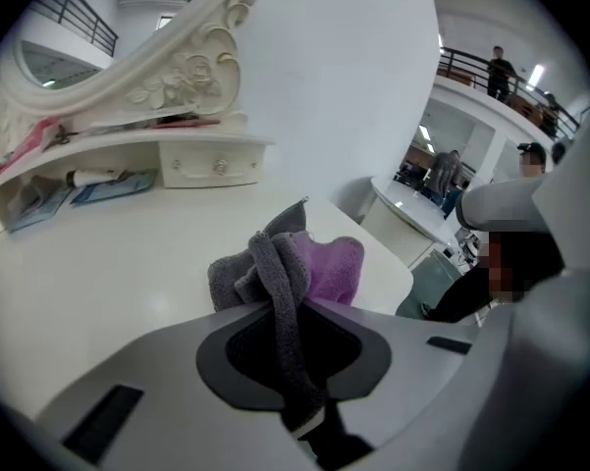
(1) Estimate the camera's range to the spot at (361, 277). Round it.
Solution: 17 cm from the camera.
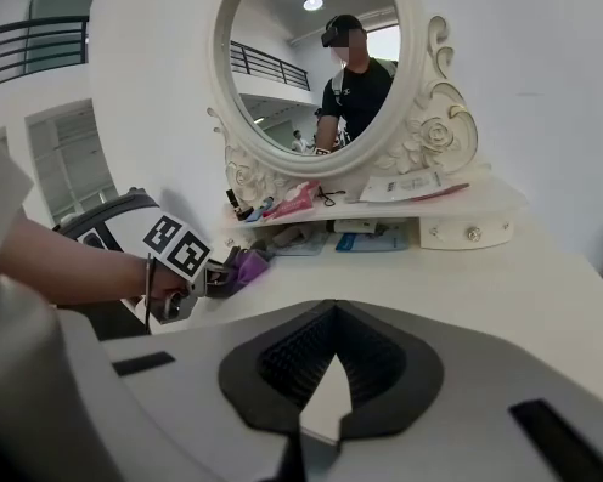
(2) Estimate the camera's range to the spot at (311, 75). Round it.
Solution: 392 cm from the camera.
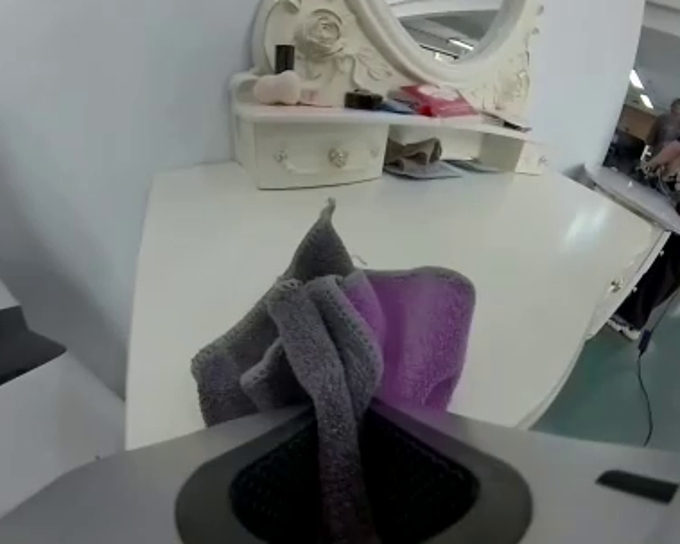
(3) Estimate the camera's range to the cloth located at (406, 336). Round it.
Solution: 12 cm from the camera.
